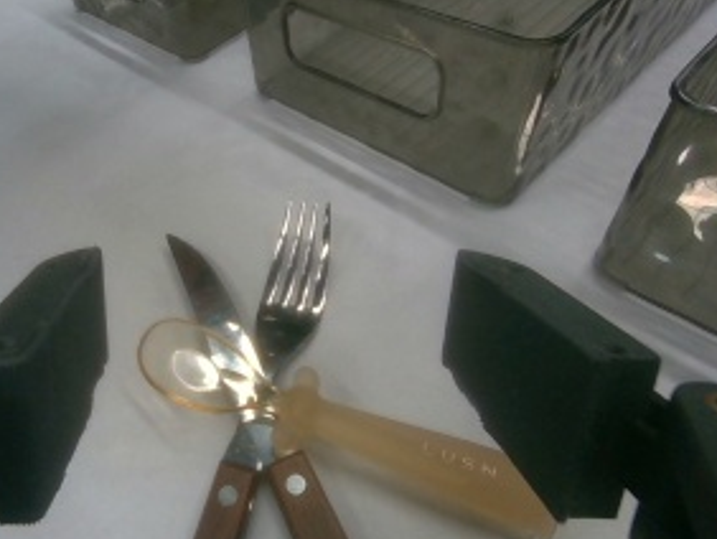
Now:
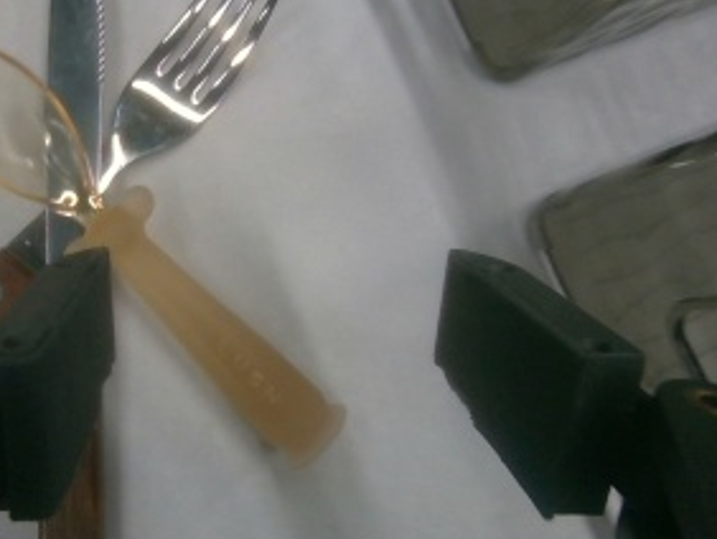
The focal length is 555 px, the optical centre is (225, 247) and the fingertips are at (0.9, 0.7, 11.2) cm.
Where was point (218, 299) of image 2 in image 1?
[402, 422]
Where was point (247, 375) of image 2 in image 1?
[457, 462]
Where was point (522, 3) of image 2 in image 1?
[484, 159]
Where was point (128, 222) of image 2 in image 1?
[307, 393]
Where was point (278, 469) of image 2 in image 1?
out of view
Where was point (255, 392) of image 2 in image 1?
[471, 472]
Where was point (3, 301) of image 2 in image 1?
[239, 497]
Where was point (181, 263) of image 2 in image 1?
[359, 407]
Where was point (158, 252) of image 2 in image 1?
[338, 406]
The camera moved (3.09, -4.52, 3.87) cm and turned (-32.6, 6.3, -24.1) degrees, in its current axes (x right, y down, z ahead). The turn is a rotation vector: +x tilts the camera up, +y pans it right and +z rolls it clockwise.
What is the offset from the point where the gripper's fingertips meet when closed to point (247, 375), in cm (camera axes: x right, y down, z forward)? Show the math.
Match in image 1: (457, 462)
Lens distortion: small
With the camera's turn undone = (457, 462) rotated by (32.6, -6.3, 24.1) degrees = (340, 197)
Shift in y = 197 − 375 = -178 px
Pixels from centre = 197 − 247 = -50 px
Depth = (focal length × move down − pixels from centre × move ahead) ÷ shift = (555 × (-4.52) − (-50) × 3.87) ÷ (-178) = (-2508.6 − (-193.5)) ÷ (-178) = -2315.1 ÷ (-178) = 13.0 cm
Right of the camera = (x − centre x) × depth ÷ focal length = (247 − 225) × 13.0 ÷ 555 = 0.5 cm
Down from the camera = (y − centre y) × depth ÷ focal length = (375 − 247) × 13.0 ÷ 555 = 3.0 cm
From the fingertips = (right, down, depth) − fingertips = (0.5, 3.0, 13.0) − (0.9, 0.7, 11.2) = (-0.4, 2.3, 1.8) cm
Between the fingers? no
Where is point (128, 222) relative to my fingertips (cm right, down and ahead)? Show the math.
Match in image 1: (307, 393)
Lens distortion: small
With the camera's turn undone = (307, 393) rotated by (32.6, -6.3, 24.1) degrees = (247, 86)
Shift in y = 86 − 222 = -136 px
Pixels from centre = 86 − 247 = -161 px
Depth = (focal length × move down − pixels from centre × move ahead) ÷ shift = (555 × (-4.52) − (-161) × 3.87) ÷ (-136) = (-2508.6 − (-623.07)) ÷ (-136) = -1885.53 ÷ (-136) = 13.9 cm
Right of the camera = (x − centre x) × depth ÷ focal length = (128 − 225) × 13.9 ÷ 555 = -2.4 cm
Down from the camera = (y − centre y) × depth ÷ focal length = (222 − 247) × 13.9 ÷ 555 = -0.6 cm
From the fingertips = (right, down, depth) − fingertips = (-2.4, -0.6, 13.9) − (0.9, 0.7, 11.2) = (-3.3, -1.3, 2.7) cm
Between the fingers? no
